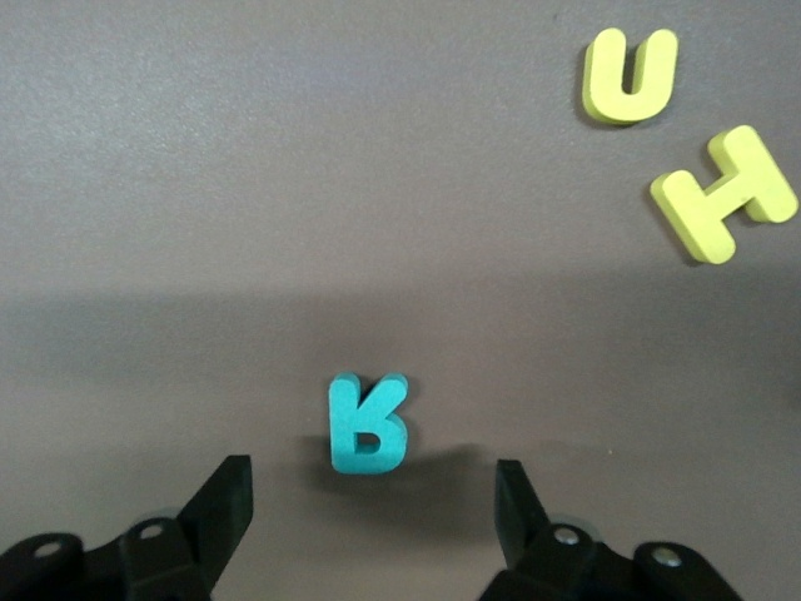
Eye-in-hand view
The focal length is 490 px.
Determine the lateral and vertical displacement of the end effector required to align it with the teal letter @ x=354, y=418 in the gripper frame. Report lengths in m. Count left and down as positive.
+0.006, -0.026
